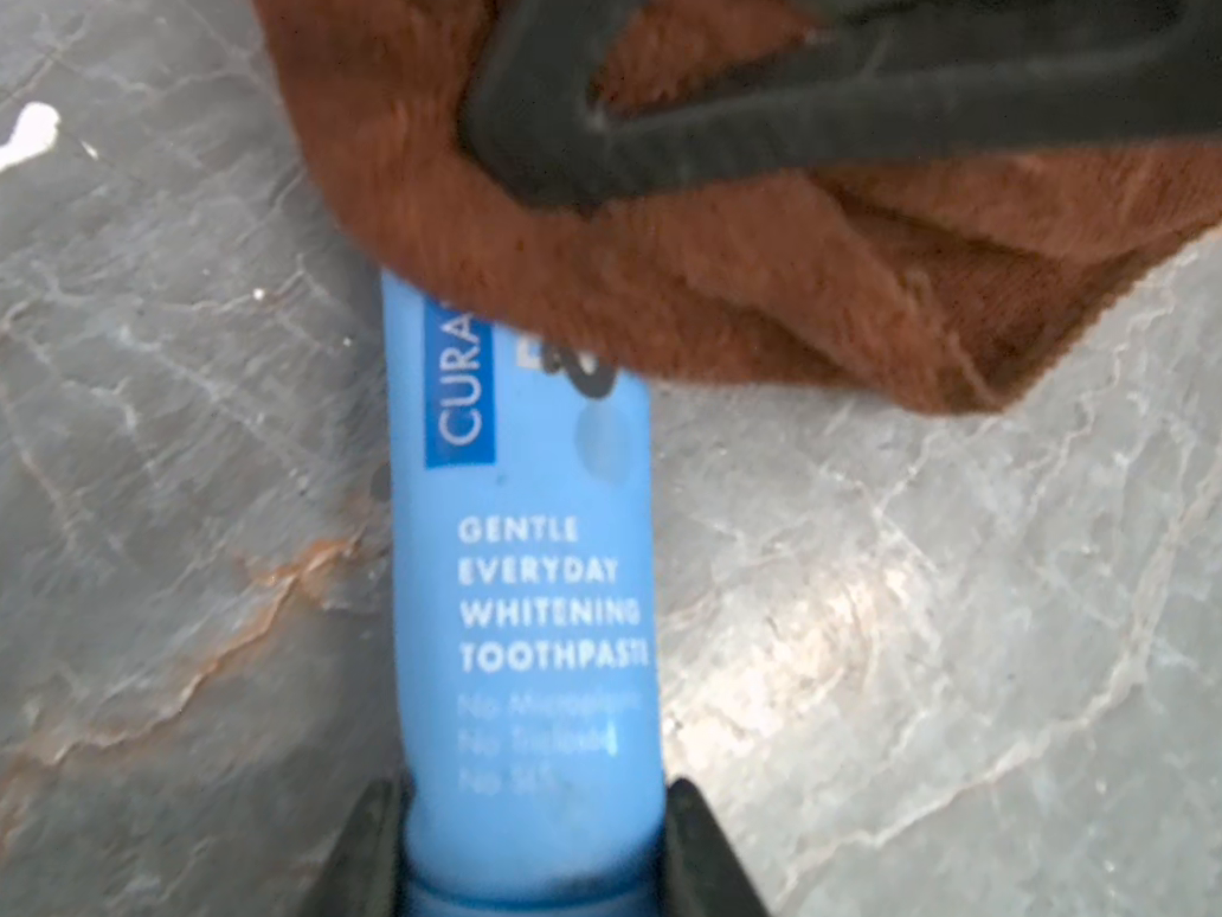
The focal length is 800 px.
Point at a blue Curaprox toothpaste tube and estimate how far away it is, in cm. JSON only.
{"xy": [521, 428], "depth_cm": 8.7}
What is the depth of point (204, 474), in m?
0.103
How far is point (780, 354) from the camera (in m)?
0.105
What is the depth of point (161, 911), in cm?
9.4
